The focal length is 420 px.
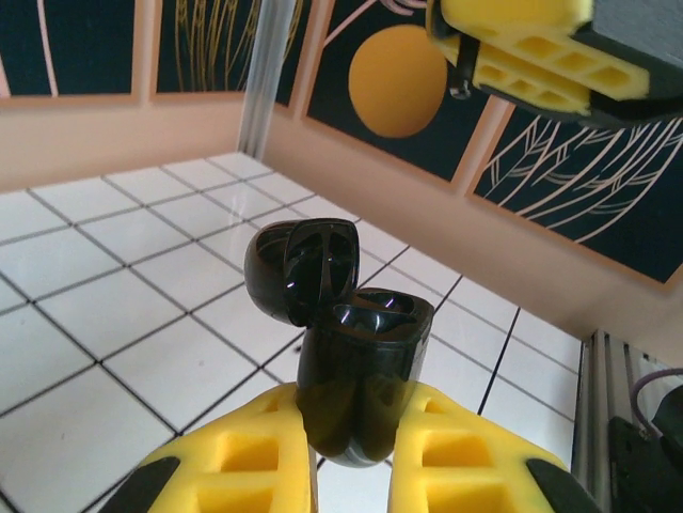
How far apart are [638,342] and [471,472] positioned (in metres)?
0.755

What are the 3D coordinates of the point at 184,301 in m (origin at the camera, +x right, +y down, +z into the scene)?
(-0.167, 0.046, 0.453)

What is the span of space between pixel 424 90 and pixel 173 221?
44.8 cm

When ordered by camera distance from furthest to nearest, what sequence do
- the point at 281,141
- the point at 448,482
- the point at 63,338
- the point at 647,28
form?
the point at 281,141 > the point at 63,338 > the point at 647,28 > the point at 448,482

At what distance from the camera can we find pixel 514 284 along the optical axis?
721mm

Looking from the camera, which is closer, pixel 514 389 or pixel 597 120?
pixel 597 120

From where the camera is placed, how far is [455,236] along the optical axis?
29.39 inches

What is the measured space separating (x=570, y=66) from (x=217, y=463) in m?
0.135

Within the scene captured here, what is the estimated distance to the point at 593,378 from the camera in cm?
56.0

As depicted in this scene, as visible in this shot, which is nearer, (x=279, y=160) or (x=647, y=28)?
(x=647, y=28)

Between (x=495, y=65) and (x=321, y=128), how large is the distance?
0.700 meters

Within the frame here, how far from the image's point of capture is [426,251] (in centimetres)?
78.0

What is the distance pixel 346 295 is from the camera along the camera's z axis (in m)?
0.082

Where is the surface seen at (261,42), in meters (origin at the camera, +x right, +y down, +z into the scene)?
(-0.143, -0.399, 0.774)

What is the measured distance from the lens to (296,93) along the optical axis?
2.660ft

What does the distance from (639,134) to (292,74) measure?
578 millimetres

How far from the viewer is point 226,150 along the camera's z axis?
851 mm

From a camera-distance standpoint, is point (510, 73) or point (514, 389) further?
point (514, 389)

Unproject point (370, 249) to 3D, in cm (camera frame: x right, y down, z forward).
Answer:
(5.0, -1.5, 67.3)

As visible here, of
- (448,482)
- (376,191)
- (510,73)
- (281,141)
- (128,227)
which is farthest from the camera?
(281,141)

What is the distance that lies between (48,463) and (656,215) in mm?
744

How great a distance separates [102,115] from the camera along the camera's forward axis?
590 mm

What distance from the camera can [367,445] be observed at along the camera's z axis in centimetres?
7.4
